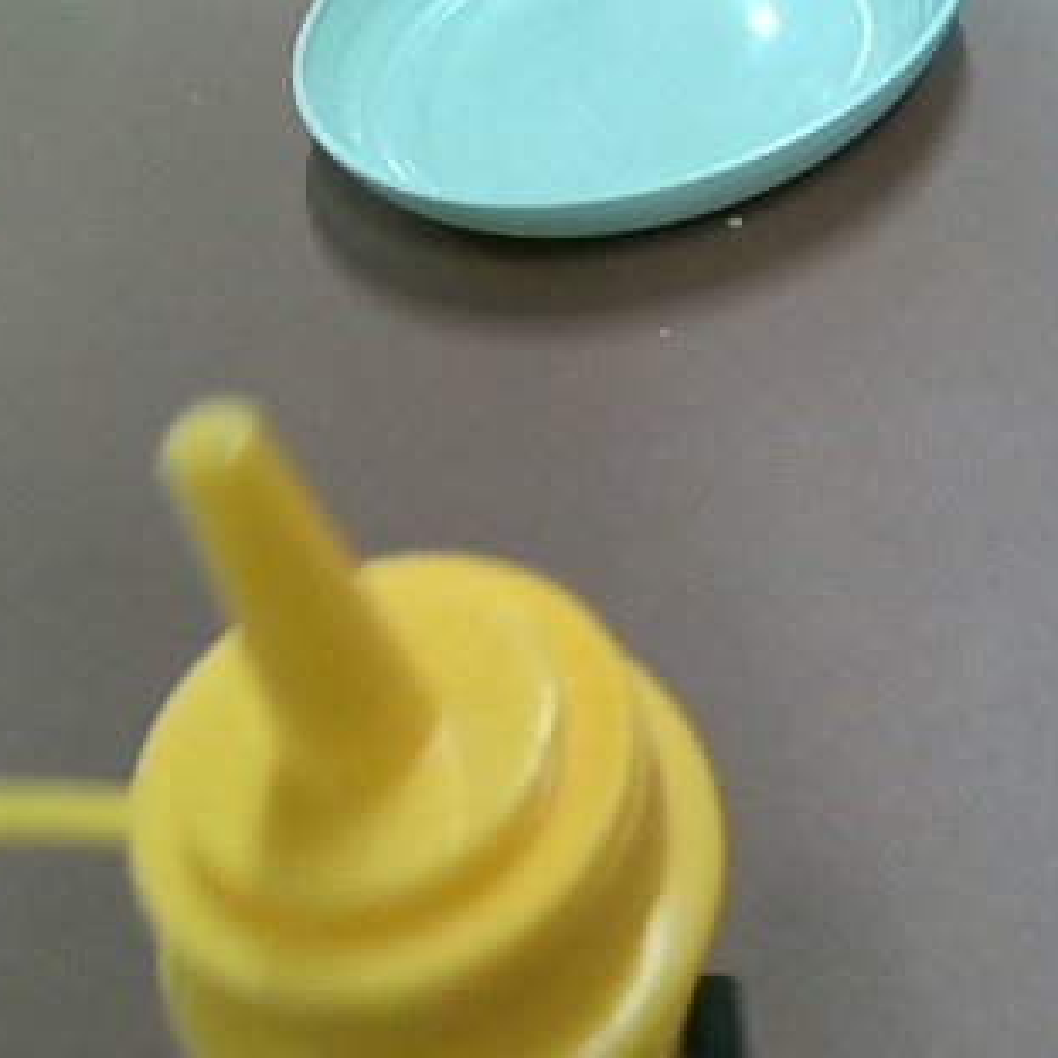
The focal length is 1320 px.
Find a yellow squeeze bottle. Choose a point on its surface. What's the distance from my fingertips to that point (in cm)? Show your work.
Where the fingertips would meet: at (581, 1052), depth ≈ 16.4 cm
Yellow squeeze bottle: at (430, 821), depth ≈ 8.9 cm
Forward = object depth - fingertip depth = 8.9 - 16.4 = -7.5 cm
Right of the fingertips ≈ -0.5 cm
Down from the fingertips ≈ -4.3 cm
Distance = √(forward² + right² + down²) = √((-7.5)² + (-0.5)² + (-4.3)²) = 8.7 cm
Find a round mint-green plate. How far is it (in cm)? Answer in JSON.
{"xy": [648, 15], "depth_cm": 40.1}
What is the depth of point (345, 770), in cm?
8.9
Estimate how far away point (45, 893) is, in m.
0.268
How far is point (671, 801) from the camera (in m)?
0.106
